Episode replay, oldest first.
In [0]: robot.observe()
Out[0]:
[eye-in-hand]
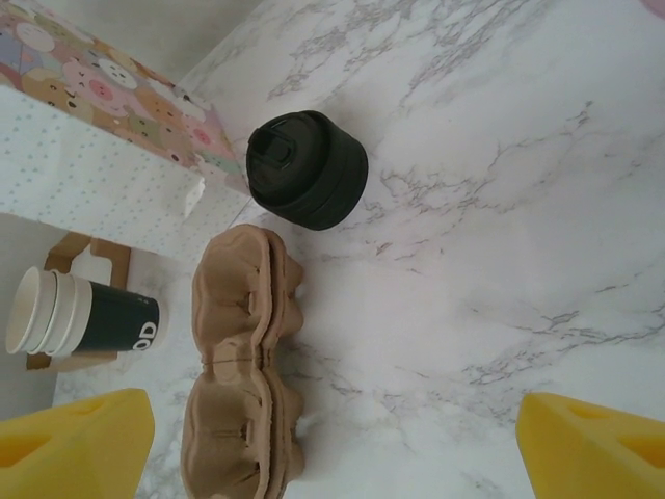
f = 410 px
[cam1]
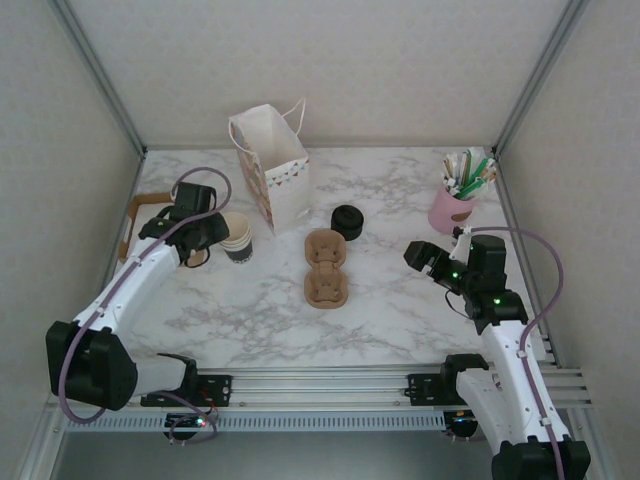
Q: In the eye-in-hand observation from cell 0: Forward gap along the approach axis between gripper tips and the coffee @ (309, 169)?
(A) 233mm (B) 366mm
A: (A) 233mm
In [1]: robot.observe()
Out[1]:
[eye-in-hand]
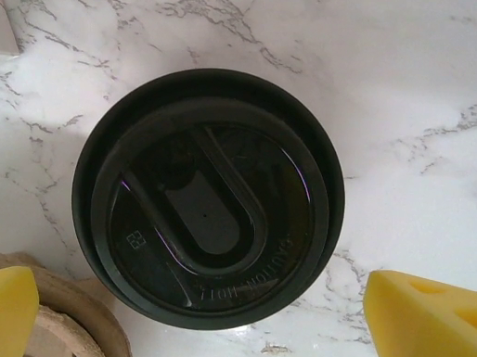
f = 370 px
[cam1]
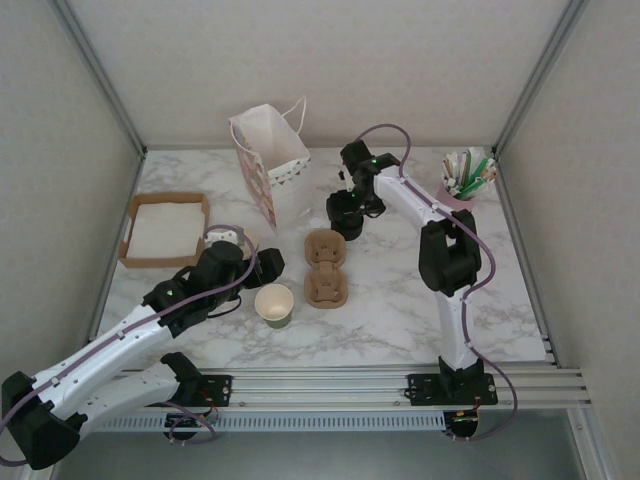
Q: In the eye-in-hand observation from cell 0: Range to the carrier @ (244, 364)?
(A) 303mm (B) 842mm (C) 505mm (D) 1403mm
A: (A) 303mm
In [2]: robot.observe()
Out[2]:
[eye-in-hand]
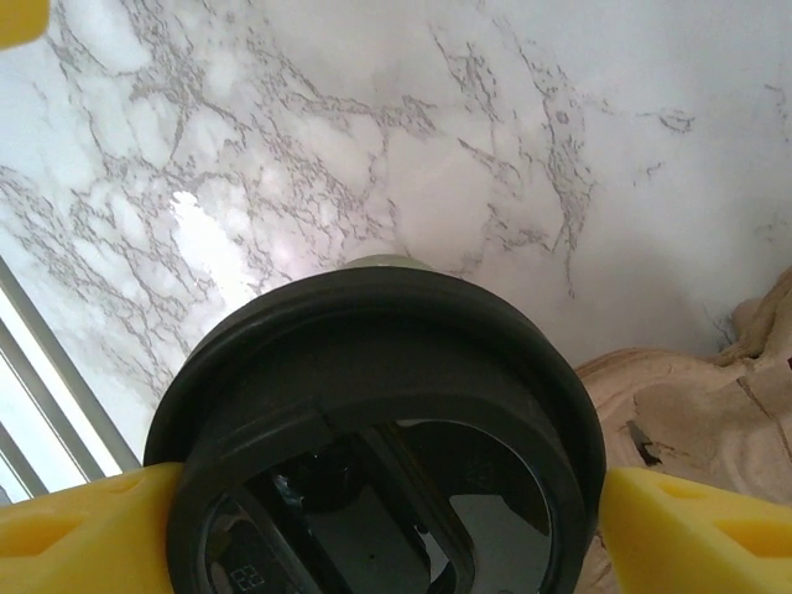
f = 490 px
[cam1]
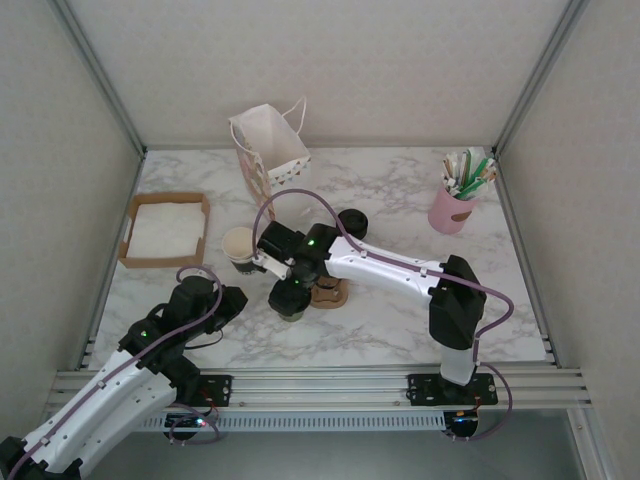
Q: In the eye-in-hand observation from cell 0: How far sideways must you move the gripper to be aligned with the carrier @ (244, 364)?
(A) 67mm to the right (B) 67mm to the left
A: (B) 67mm to the left
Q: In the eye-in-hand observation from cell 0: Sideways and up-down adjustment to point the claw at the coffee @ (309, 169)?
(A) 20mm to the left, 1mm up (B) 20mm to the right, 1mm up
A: (A) 20mm to the left, 1mm up
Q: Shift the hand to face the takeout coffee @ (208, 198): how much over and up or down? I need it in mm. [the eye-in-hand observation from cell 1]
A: 2mm to the right, 14mm up
